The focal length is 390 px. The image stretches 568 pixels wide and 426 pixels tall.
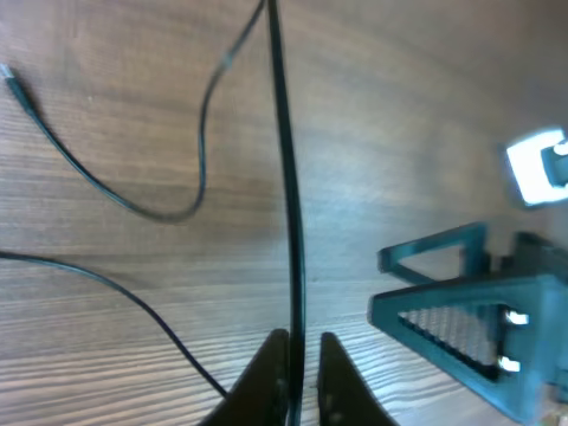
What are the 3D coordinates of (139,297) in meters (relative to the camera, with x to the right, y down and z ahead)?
(-0.106, 0.062, 0.288)

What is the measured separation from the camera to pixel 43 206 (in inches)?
9.78

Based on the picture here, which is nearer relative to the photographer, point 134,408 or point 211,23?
point 211,23

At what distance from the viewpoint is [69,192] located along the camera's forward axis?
254 mm

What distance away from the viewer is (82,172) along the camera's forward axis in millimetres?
256

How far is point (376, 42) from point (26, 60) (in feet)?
0.902

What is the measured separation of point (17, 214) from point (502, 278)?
27.1cm

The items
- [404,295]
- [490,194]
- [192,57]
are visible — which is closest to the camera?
[404,295]

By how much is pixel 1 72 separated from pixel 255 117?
0.159 metres

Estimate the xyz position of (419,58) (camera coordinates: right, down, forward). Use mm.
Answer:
(139, -158, 384)

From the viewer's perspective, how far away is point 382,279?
0.416 meters

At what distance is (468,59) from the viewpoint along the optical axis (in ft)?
1.382

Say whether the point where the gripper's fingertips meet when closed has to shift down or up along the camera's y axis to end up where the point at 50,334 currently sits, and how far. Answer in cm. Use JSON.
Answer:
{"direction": "down", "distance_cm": 4.7}

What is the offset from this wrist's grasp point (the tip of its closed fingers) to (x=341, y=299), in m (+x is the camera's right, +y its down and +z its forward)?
(0.054, 0.055, 0.294)

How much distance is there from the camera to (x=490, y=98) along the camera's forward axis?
1.489 ft

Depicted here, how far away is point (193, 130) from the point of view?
0.285 m

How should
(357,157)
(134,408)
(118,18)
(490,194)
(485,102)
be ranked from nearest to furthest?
(118,18) → (134,408) → (357,157) → (485,102) → (490,194)

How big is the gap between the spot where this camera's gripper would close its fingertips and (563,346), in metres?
0.141

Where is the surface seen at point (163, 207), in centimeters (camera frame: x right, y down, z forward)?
(-8.7, -0.4, 28.5)

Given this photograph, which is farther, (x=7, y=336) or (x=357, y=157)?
(x=357, y=157)

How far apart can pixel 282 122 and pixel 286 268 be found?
129 millimetres

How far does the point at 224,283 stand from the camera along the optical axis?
32.1 cm

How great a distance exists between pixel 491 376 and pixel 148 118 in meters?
0.254

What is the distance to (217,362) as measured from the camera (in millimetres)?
330

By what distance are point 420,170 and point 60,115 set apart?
33.4 centimetres

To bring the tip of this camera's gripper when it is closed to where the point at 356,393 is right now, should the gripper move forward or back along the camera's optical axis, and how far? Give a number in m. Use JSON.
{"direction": "back", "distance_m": 0.033}
